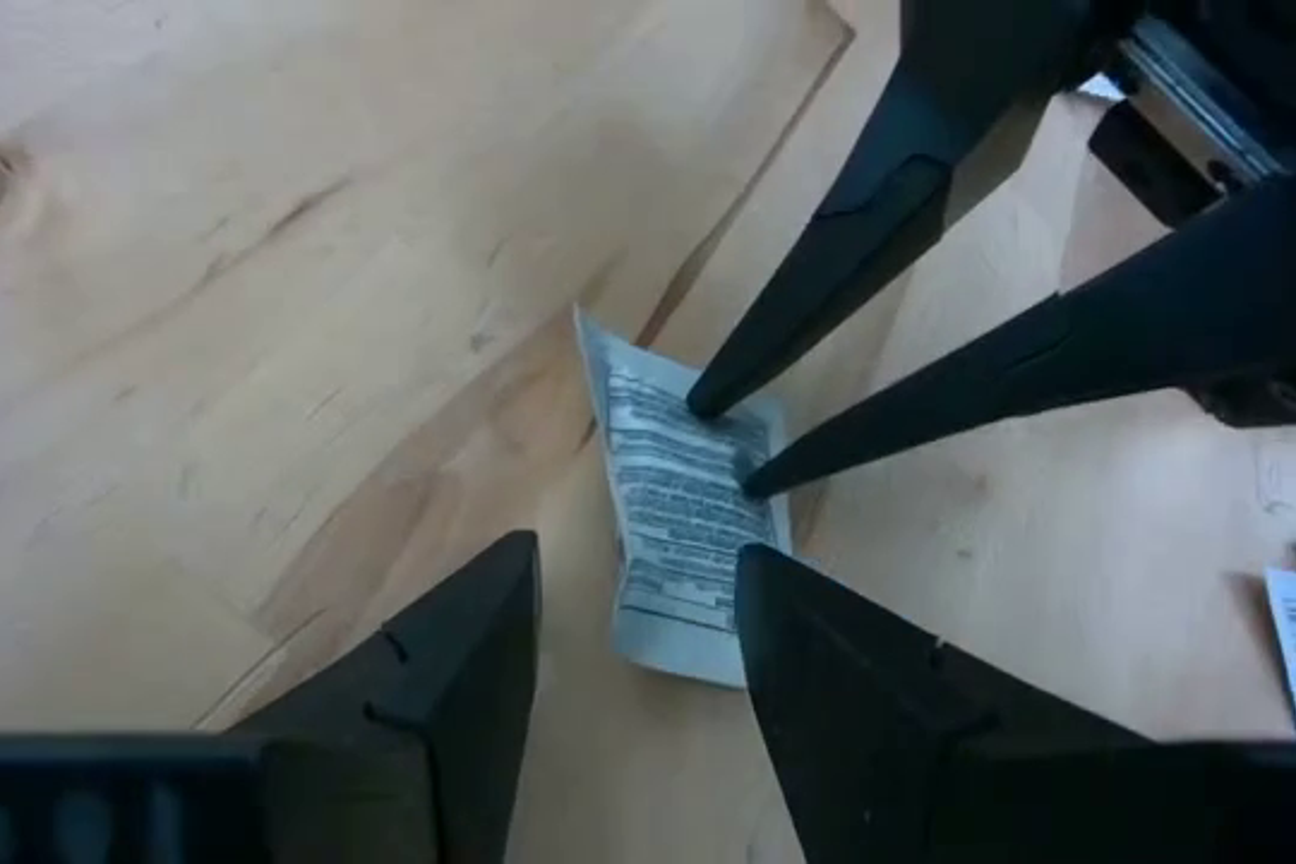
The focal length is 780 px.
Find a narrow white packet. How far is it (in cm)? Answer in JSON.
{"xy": [678, 457], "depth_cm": 13.0}
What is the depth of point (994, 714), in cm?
6.2
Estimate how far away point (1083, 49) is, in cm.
10.9
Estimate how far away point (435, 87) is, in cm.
13.6
